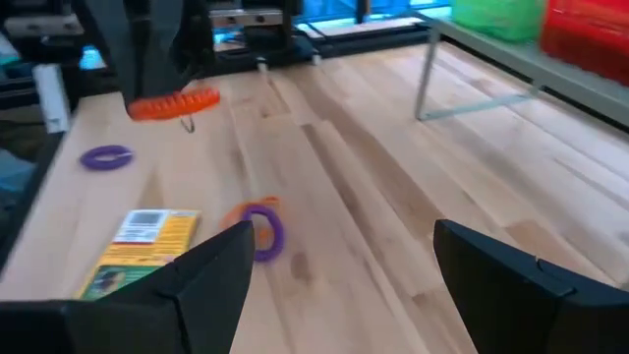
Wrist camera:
If a gripper meant to grasp the leftmost of the orange coil at pixel <167, 107> or the purple coil at pixel <265, 255> in the image slipped onto the other one, which did it end up grasping?
Answer:
the purple coil
Suppose the orange coil at pixel <167, 107> and the purple coil at pixel <265, 255> were aligned directly in front of the lens, one behind the other. Which would hide the other, the orange coil at pixel <167, 107> or the purple coil at pixel <265, 255>?
Answer:
the orange coil
Is this statement true or false: the orange coil at pixel <167, 107> is not to the left of the purple coil at pixel <265, 255>?
Answer:
false
Sorting by position in the frame with the lowest in the image listed first, which of the purple coil at pixel <265, 255> or the orange coil at pixel <167, 107> comes first?
Answer:
the purple coil
